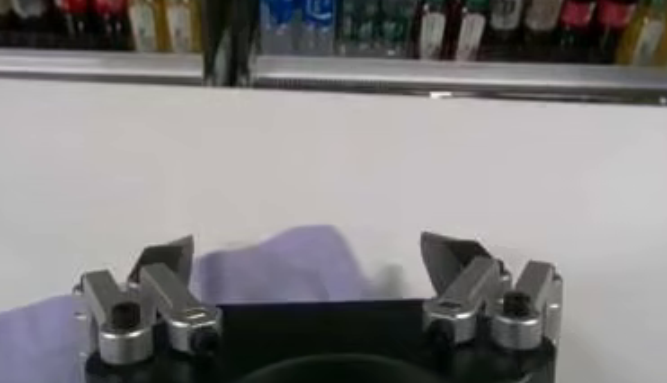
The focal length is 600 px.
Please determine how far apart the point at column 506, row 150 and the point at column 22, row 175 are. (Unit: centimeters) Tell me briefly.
23 cm or so.
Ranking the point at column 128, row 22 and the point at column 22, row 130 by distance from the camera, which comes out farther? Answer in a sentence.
The point at column 128, row 22 is the farther one.
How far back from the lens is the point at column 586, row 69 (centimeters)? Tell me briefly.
Somewhere near 113 cm.
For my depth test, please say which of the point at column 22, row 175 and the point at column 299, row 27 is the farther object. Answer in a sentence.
The point at column 299, row 27 is the more distant one.
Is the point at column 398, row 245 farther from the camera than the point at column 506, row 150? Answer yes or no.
no
